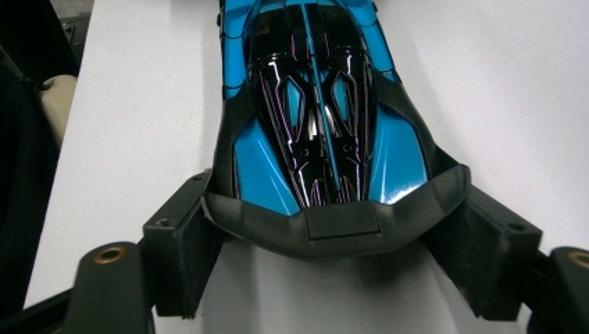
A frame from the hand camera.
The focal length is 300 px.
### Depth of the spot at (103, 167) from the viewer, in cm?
11.9 centimeters.

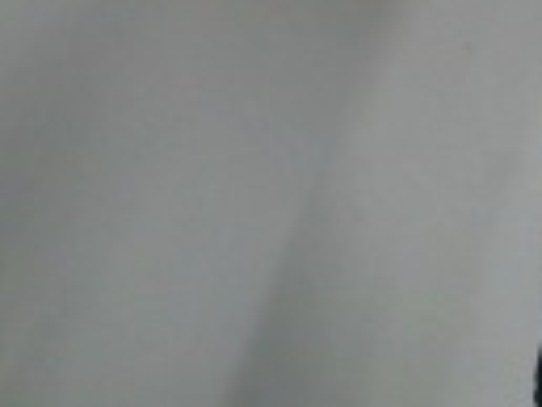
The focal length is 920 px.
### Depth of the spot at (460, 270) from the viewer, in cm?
17.0 centimeters.

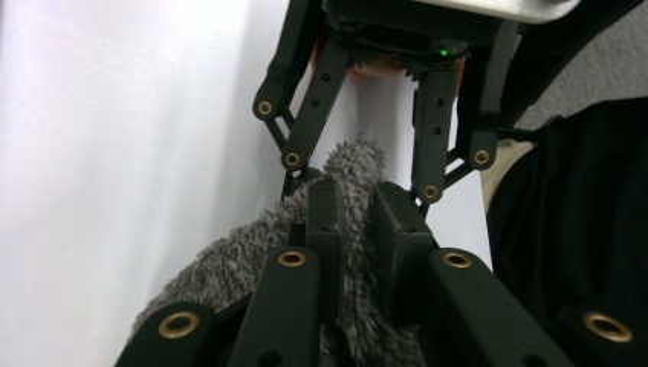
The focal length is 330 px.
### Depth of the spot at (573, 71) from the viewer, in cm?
106.3 centimeters.

